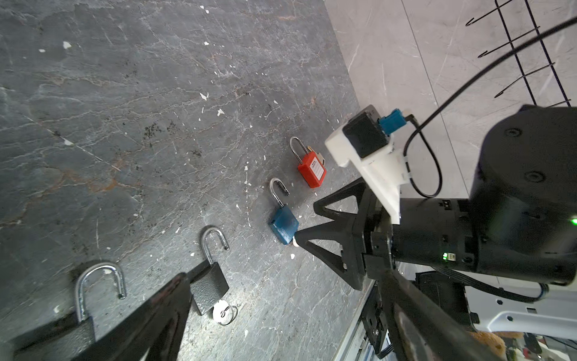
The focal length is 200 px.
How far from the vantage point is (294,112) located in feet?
1.20

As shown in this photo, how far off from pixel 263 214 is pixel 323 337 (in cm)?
18.8

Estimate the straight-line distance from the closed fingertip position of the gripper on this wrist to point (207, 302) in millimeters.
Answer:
126

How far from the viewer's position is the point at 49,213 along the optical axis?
0.14m

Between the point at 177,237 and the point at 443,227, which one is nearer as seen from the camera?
the point at 443,227

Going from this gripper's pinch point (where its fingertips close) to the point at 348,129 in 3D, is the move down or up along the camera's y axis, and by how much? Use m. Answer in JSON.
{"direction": "up", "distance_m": 0.082}

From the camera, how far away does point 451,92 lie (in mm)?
532

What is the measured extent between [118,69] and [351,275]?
0.28 meters

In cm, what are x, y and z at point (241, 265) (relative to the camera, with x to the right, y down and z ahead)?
(-5.2, 9.8, 22.4)

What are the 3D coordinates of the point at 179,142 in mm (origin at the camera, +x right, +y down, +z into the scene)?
(-112, -28, 209)

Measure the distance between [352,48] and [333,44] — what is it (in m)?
0.10

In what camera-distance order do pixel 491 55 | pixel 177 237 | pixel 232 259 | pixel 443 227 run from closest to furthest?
pixel 443 227, pixel 177 237, pixel 232 259, pixel 491 55

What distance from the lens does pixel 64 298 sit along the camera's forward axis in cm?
13.2

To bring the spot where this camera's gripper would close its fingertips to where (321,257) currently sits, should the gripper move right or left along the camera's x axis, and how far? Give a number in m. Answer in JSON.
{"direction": "right", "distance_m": 0.036}

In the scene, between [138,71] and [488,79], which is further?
[488,79]

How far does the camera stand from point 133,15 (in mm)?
206

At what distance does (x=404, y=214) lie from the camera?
180 mm

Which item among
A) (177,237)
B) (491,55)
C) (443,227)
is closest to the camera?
(443,227)

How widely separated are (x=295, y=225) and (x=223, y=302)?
121mm

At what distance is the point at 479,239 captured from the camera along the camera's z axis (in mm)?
149

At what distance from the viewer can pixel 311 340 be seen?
267 millimetres

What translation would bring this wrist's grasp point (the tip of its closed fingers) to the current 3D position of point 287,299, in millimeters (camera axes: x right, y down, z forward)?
(0, 101, 162)

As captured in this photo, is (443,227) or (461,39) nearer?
(443,227)

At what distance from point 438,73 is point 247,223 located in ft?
2.03

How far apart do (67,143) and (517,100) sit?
0.77 metres

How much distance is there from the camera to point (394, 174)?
0.17m

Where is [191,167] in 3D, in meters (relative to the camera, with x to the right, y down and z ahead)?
(-0.101, -0.004, 0.212)
